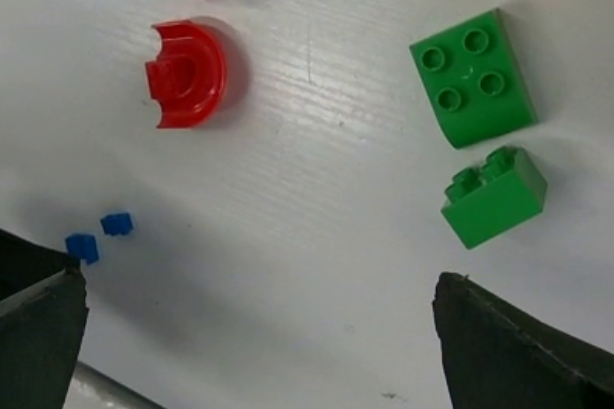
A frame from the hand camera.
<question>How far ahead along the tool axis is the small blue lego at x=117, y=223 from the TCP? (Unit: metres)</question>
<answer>about 0.132 m</answer>
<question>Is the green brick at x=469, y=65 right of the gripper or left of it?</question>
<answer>right</answer>
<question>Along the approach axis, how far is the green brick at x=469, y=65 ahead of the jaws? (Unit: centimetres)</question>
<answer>about 10.1 cm</answer>
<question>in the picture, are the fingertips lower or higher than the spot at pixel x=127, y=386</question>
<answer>higher</answer>
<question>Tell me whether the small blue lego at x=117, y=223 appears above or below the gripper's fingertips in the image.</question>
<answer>above</answer>
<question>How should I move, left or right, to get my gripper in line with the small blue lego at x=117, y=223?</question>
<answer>left</answer>
